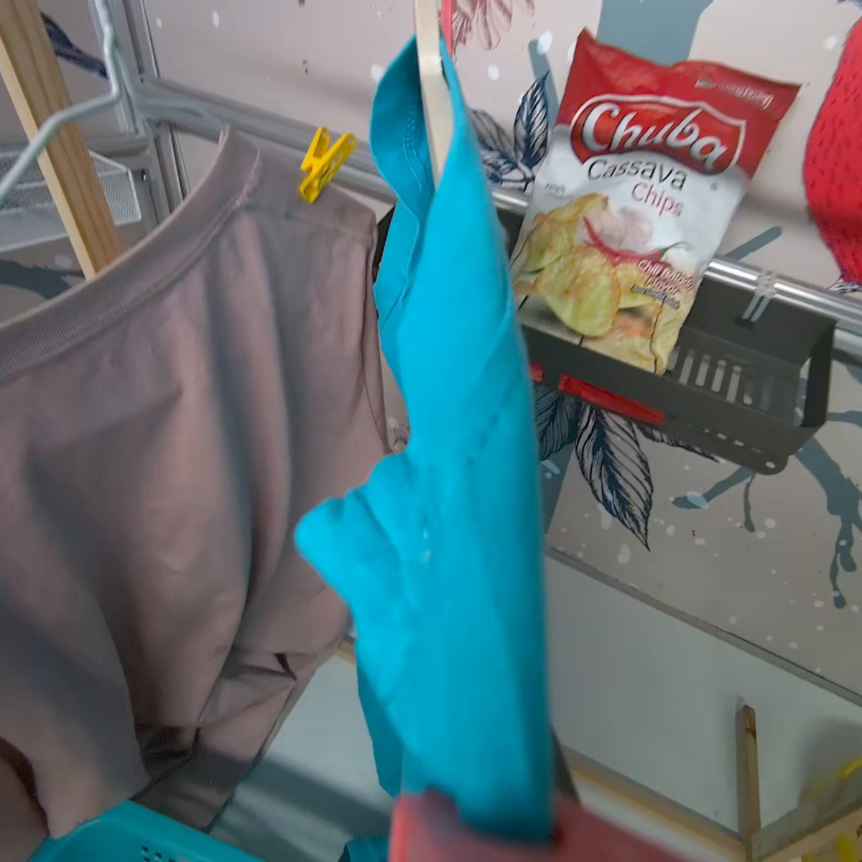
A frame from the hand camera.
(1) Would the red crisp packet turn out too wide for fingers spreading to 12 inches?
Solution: no
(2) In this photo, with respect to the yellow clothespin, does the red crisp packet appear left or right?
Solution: right
